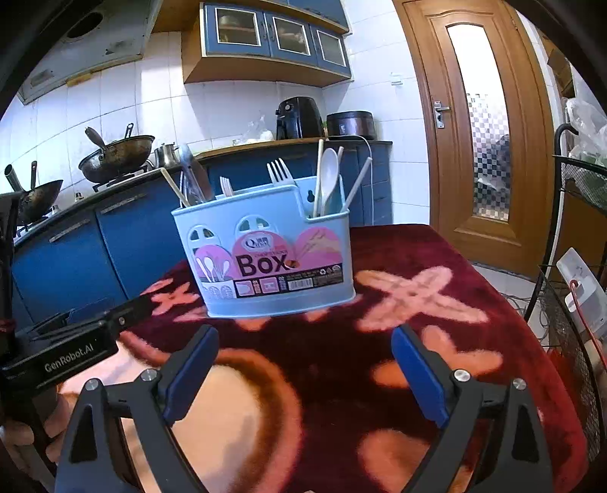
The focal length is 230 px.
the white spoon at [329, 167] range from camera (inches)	10
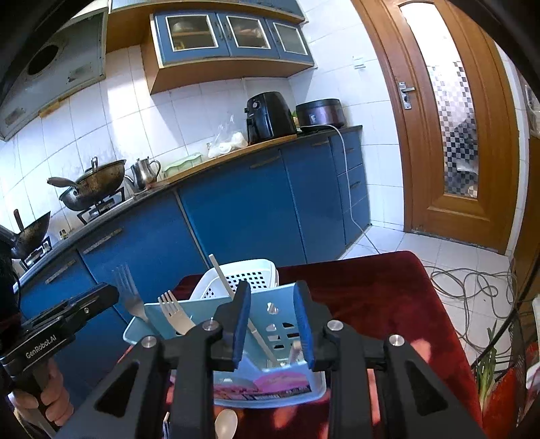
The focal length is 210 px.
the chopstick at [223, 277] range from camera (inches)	7
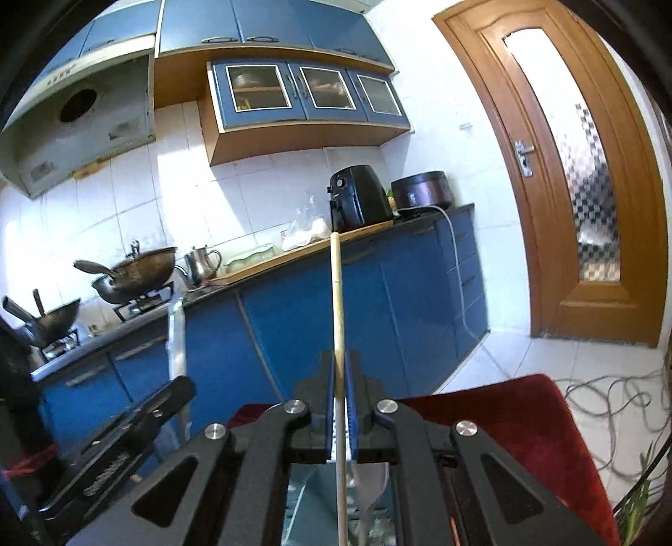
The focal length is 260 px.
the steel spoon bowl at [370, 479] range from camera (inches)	4
